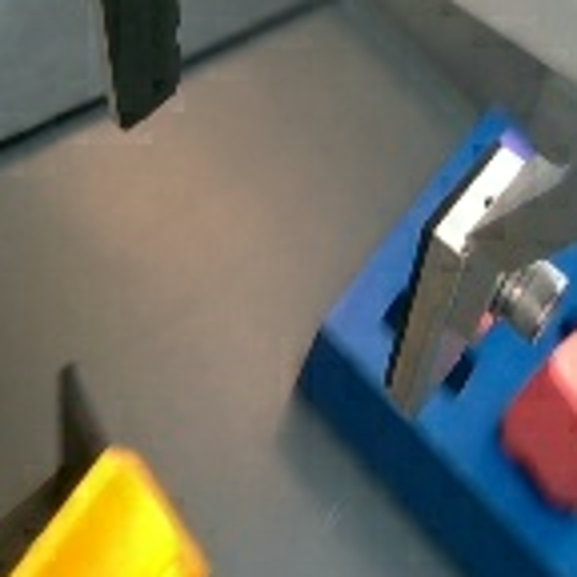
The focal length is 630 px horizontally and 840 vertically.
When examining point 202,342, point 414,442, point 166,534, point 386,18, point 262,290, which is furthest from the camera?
point 386,18

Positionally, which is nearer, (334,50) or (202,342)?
(202,342)

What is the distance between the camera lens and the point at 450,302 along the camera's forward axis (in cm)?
11.8

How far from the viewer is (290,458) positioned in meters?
0.35

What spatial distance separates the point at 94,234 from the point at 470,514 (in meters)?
0.25

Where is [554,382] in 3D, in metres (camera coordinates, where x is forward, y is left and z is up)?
(0.294, -0.121, -0.033)

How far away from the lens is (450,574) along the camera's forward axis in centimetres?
34.1

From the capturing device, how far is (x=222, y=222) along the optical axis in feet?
1.36

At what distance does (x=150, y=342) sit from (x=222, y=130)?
154 millimetres

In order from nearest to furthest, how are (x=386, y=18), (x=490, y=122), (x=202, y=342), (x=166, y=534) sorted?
(x=166, y=534) → (x=202, y=342) → (x=490, y=122) → (x=386, y=18)

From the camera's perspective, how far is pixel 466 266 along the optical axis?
0.373 ft

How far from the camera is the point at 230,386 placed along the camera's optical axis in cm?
35.7

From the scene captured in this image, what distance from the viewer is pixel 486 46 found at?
0.54 m

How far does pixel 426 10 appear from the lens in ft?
1.85

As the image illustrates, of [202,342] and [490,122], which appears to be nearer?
[202,342]

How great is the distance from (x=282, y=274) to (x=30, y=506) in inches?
7.56

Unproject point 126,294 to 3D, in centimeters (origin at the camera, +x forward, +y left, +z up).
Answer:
(36.5, 9.6, -0.3)

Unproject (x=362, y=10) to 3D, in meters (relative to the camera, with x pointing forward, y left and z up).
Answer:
(0.589, -0.066, 0.190)

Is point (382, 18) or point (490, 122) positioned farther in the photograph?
point (382, 18)

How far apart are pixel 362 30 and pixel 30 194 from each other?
32.4 cm

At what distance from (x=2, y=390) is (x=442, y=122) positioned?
387mm

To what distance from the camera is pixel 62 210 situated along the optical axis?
0.38 metres

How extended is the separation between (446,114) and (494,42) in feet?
0.18
